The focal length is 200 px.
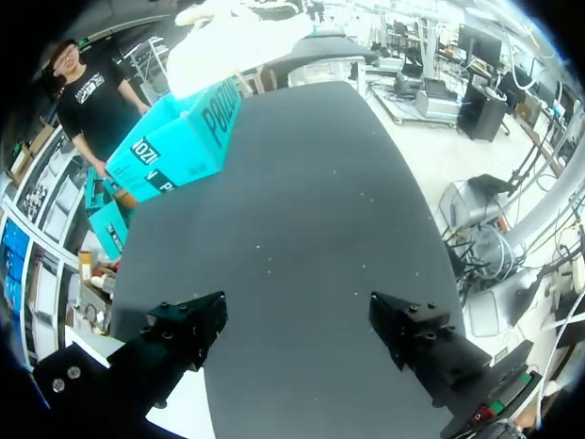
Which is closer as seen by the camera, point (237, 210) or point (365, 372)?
point (365, 372)

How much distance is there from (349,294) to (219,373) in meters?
0.217

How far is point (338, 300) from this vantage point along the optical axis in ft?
0.774

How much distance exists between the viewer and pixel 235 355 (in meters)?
0.218

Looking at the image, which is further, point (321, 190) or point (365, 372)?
point (321, 190)

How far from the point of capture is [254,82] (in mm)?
1101

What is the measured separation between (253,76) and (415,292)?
1423mm

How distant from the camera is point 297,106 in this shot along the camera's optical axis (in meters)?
0.503

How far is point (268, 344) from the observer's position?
0.221 metres

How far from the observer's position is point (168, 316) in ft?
0.207

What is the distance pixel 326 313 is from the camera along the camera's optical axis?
0.230 meters

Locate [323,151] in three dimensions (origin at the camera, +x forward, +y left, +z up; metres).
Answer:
(0.380, -0.062, 0.137)

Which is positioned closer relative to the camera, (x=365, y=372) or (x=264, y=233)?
(x=365, y=372)

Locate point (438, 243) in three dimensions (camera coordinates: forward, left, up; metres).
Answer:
(0.241, -0.221, -0.035)

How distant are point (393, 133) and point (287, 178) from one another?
58.28 inches

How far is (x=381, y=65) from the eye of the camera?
1952 mm

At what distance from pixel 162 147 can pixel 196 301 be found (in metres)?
0.362
